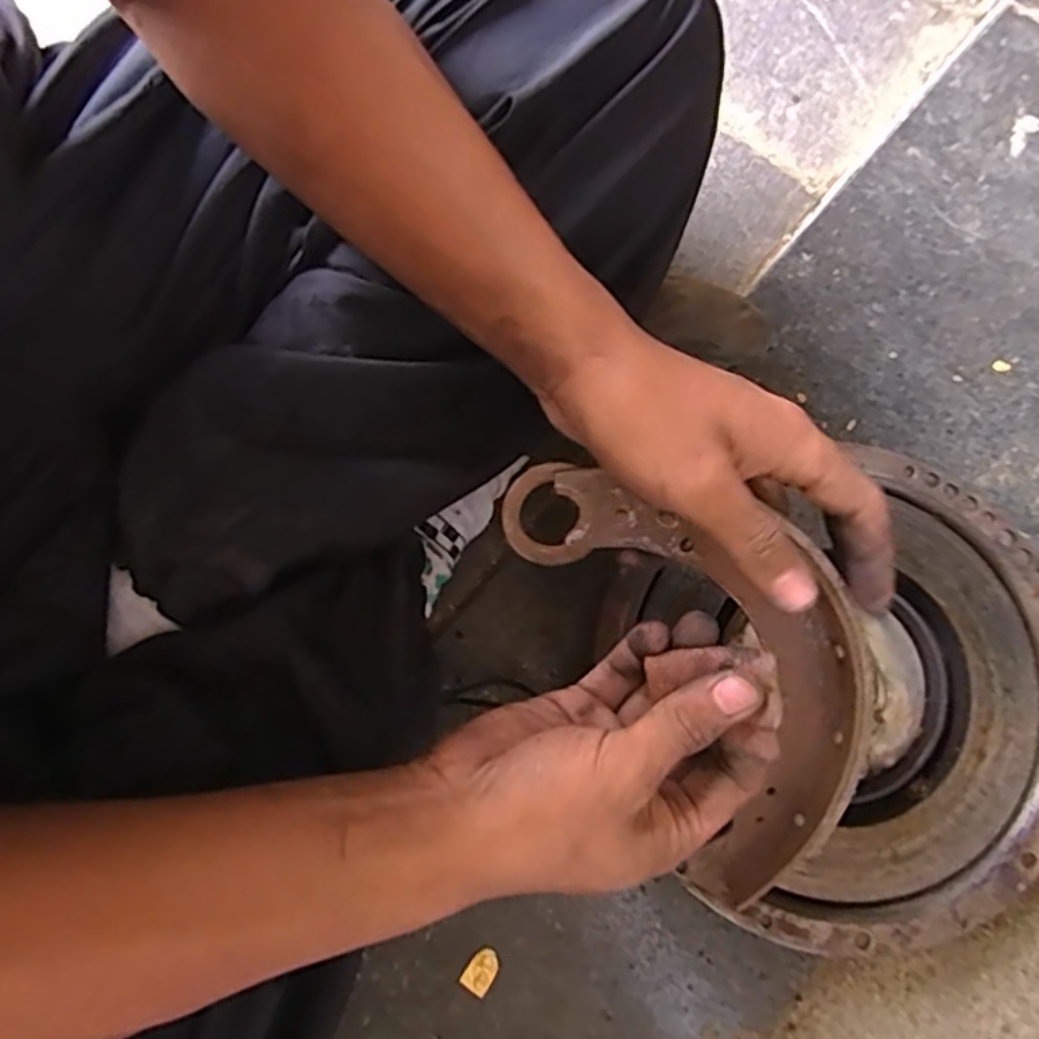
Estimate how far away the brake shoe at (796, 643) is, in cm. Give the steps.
Opposite edges: (536, 466), (762, 895)
True size parallel to the image plane ≈ 21.8 cm
Size in pixels = √((762 − 536)² + (895 − 466)²) = 485 px
Focal length ≈ 780 px
Depth = focal length × true size ÷ size in pixels = 780 × 21.8 ÷ 485 = 35.1 cm
